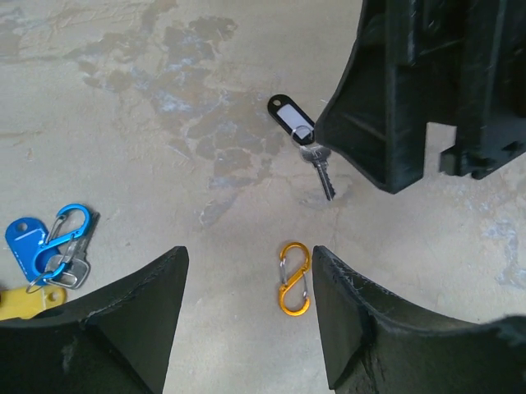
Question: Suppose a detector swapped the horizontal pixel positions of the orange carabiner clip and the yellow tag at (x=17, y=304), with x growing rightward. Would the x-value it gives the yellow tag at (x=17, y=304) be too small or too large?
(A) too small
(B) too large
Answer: B

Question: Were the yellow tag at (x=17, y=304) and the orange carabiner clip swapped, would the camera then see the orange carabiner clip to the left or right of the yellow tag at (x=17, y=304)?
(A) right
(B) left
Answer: B

